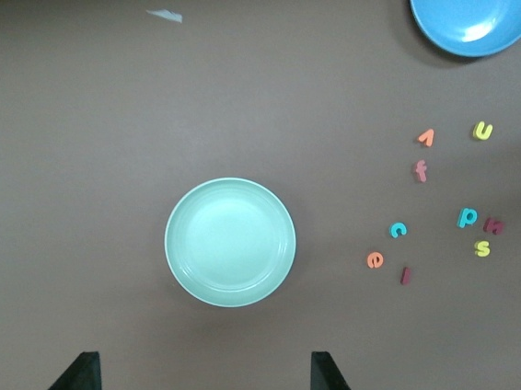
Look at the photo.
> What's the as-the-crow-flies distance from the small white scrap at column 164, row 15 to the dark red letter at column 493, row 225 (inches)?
23.9 inches
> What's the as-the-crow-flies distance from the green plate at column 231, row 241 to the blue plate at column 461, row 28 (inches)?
18.7 inches
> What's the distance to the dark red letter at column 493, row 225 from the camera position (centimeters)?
56.2 centimeters
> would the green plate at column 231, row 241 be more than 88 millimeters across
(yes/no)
yes
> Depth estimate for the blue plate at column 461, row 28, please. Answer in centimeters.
53.3 centimeters
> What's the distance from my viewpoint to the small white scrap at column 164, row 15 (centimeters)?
52.6 centimeters
